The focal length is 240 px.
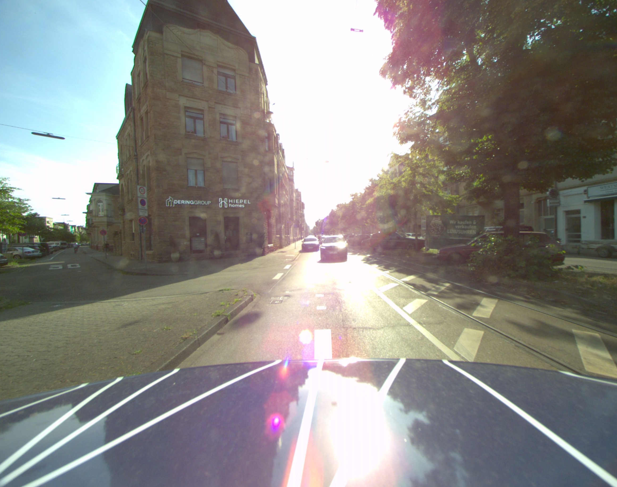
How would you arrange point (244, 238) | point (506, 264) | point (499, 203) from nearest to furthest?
point (506, 264) < point (499, 203) < point (244, 238)

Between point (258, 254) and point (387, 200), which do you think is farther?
point (258, 254)

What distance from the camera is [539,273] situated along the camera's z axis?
598 centimetres

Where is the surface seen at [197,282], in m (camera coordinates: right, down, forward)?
(-4.50, 1.56, 10.14)

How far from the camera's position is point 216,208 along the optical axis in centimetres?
1762

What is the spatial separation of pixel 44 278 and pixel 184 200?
789cm

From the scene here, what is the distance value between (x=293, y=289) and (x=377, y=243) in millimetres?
14862

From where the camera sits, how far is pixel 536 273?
5617mm

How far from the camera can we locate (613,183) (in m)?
13.3

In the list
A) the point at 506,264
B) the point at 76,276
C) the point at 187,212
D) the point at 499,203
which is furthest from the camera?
the point at 187,212

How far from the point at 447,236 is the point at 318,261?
7.69m

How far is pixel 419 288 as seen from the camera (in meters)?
6.92

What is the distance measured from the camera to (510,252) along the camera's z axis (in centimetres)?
655

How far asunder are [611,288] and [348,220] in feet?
90.9

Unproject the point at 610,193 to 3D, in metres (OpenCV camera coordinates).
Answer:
(18.29, -3.02, 13.53)

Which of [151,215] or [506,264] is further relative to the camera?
[151,215]

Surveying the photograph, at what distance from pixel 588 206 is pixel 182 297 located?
2356cm

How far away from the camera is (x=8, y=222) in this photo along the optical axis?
19532 mm

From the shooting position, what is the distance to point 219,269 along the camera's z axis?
13.6 m

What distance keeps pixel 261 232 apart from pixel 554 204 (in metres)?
21.8

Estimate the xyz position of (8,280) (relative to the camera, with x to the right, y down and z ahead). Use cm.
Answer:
(-1509, 186, 1307)

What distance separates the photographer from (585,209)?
1496 centimetres

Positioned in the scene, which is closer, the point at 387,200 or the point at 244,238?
the point at 387,200
